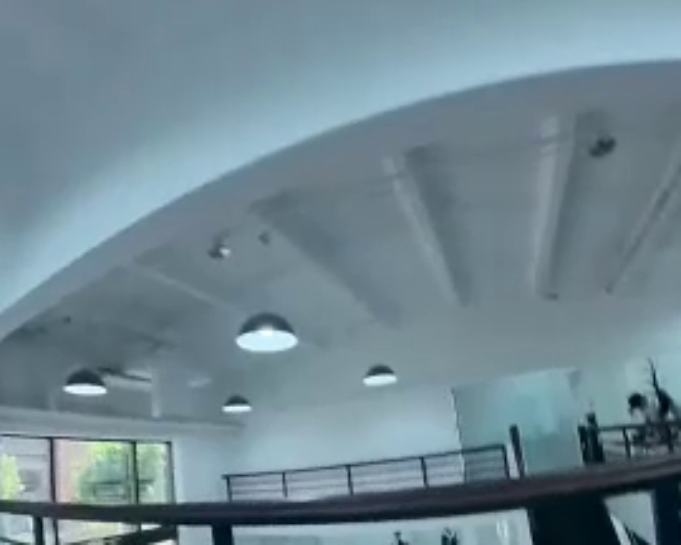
Tell me the distance from the viewpoint to the spot at pixel (412, 346).
=> approx. 6.67 m
How far away does the spot at pixel (39, 331) sit from the point where this was shot?
=> approx. 4.75 m
If I'm looking through this camera, how far away is the spot at pixel (435, 425)?
=> approx. 6.12 m
Assess if the spot at pixel (523, 417) is at a larger distance from the camera than the spot at pixel (263, 412). (Y/N)
=> N
